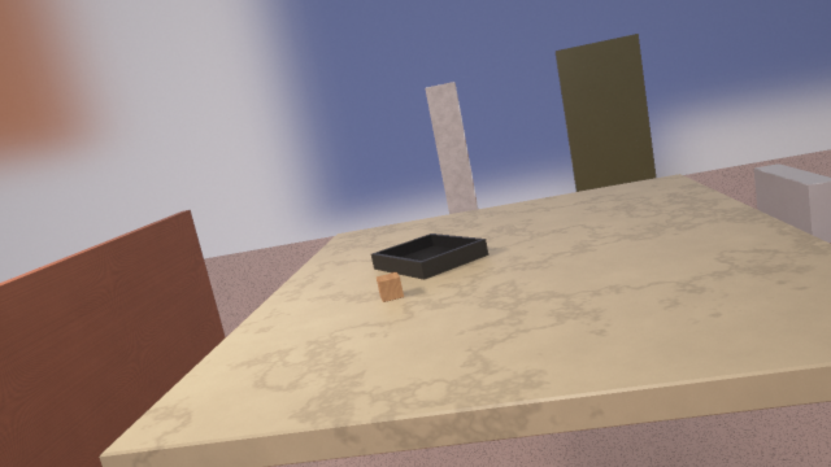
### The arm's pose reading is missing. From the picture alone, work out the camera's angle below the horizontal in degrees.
11

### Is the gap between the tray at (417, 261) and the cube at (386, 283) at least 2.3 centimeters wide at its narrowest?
yes

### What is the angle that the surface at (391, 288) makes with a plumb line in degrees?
0

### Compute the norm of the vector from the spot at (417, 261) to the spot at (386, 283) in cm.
8.5

